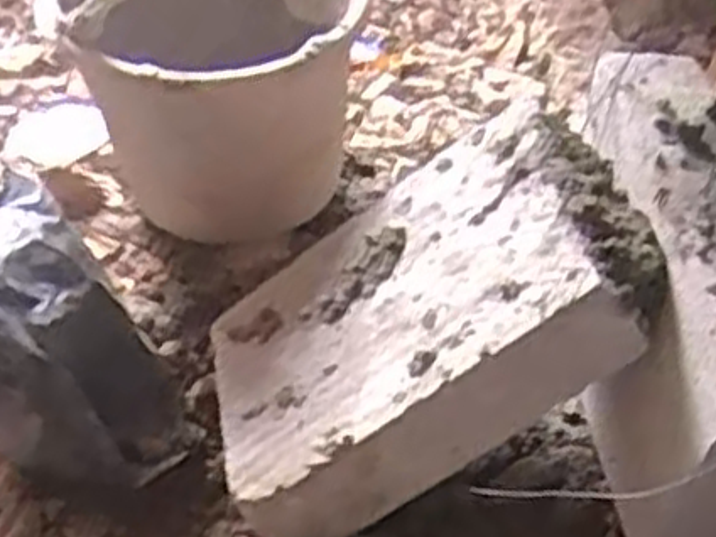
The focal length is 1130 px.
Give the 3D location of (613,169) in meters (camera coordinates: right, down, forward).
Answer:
(0.165, -0.063, 0.726)

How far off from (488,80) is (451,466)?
0.516 meters

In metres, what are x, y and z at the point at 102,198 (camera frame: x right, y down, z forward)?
(-0.216, -0.058, 0.979)

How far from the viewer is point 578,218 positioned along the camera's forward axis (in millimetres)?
680

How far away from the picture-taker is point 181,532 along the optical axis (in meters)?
0.746

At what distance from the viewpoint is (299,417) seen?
2.405ft

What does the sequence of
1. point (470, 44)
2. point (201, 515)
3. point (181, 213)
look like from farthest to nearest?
point (470, 44) → point (181, 213) → point (201, 515)

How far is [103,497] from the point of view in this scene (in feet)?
2.475

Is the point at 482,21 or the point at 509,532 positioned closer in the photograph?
the point at 509,532

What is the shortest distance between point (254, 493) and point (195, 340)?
0.621ft

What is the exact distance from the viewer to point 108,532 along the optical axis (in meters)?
0.735

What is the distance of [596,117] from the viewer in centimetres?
77.3

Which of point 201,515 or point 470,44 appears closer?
point 201,515

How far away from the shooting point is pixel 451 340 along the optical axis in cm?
68.6

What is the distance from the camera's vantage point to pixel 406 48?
1.153 metres

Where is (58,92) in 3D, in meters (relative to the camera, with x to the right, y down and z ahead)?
(-0.273, -0.160, 1.064)

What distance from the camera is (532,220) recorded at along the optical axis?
2.310 ft

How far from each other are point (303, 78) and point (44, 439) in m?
0.315

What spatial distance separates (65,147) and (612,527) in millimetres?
573

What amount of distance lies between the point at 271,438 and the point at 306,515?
5.6cm

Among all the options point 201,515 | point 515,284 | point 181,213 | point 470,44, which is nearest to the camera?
point 515,284

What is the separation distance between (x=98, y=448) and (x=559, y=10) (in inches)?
27.75

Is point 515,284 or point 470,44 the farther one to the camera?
point 470,44
